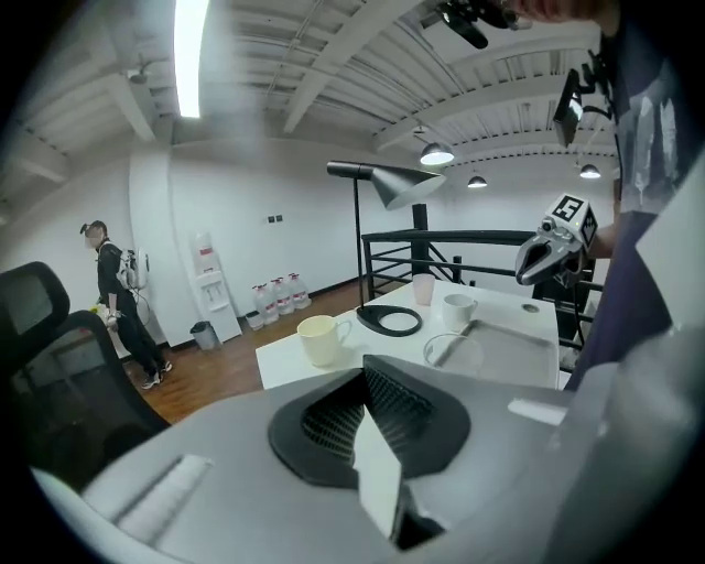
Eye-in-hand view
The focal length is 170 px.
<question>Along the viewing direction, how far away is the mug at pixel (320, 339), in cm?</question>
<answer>32.4 centimeters.</answer>
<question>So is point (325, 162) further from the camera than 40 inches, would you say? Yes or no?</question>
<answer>Yes.</answer>
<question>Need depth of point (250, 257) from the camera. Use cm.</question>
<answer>200.5 centimeters.</answer>
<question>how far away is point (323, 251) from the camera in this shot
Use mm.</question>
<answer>2645 millimeters.</answer>
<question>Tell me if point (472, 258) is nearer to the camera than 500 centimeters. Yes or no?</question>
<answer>Yes.</answer>
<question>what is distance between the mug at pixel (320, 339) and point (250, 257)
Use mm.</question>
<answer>2197 millimeters.</answer>
